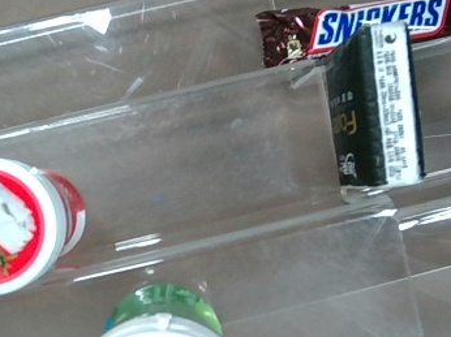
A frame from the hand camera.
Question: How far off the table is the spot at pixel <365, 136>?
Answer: 5 inches

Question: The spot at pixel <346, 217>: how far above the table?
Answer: 6 inches

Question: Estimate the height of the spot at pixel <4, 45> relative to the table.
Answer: 0 inches

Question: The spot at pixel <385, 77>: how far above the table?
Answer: 6 inches

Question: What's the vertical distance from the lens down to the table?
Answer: 15 inches

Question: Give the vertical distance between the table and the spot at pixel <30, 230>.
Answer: 7 inches

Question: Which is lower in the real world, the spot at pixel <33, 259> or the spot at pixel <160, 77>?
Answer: the spot at pixel <160, 77>

